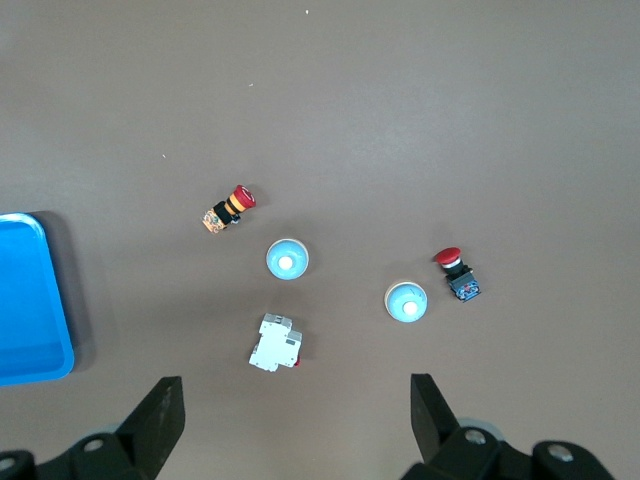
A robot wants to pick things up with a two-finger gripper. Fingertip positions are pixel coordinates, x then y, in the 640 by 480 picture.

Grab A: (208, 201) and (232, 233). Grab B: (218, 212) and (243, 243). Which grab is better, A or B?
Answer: A

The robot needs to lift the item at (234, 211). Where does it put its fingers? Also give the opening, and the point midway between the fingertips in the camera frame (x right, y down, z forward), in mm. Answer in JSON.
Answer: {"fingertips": [[218, 195], [244, 225]], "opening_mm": 58, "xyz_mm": [-136, -47, 582]}

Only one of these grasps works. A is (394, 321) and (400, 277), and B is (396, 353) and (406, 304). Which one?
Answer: A

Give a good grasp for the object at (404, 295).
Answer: [[382, 313], [427, 285]]

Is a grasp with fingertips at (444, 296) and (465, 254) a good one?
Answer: Yes

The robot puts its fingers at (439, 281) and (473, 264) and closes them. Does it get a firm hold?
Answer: Yes

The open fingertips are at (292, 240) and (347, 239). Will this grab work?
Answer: No

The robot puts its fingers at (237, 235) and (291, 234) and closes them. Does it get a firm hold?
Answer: No

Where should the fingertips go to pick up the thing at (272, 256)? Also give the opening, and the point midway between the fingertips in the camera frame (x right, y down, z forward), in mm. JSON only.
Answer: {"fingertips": [[264, 246], [312, 268]], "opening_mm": 81, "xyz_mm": [-51, 24, 590]}

